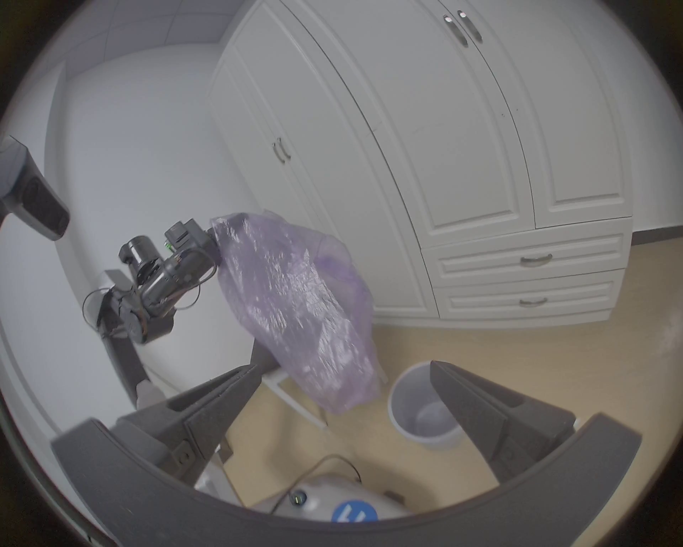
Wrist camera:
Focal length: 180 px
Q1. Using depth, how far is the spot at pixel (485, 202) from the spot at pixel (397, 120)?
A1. 13.9 inches

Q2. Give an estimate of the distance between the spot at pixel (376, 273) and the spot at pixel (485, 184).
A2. 22.2 inches

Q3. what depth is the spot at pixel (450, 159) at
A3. 17.0 inches

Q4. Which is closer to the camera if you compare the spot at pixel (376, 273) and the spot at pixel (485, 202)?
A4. the spot at pixel (485, 202)

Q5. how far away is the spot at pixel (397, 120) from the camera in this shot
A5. 17.2 inches

